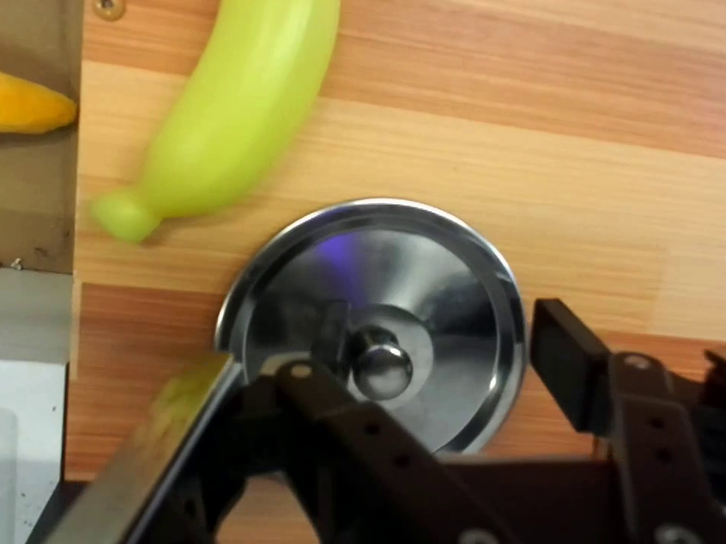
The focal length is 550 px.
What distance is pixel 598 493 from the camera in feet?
0.28

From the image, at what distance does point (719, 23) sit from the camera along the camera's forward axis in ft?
0.60

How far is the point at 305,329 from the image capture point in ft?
0.57

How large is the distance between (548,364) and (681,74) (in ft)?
0.35

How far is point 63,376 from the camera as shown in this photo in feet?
0.56

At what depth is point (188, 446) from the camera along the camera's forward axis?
9.3 centimetres

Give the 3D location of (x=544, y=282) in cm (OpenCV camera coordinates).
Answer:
(6.2, 0.4, 19.3)

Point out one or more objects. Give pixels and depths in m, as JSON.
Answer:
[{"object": "banana", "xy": [240, 114], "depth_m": 0.139}, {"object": "lid", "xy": [429, 261], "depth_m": 0.175}]

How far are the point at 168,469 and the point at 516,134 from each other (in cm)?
14.4

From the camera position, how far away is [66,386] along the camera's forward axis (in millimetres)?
175

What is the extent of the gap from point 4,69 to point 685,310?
0.964ft

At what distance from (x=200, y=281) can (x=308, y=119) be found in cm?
6.0

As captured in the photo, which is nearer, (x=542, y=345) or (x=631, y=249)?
(x=542, y=345)

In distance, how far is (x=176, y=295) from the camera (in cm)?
17.3

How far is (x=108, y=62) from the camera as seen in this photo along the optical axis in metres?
0.16

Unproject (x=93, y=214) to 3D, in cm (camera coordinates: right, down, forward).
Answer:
(-7.3, -1.6, 14.8)

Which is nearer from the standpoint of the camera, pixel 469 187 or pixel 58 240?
pixel 469 187
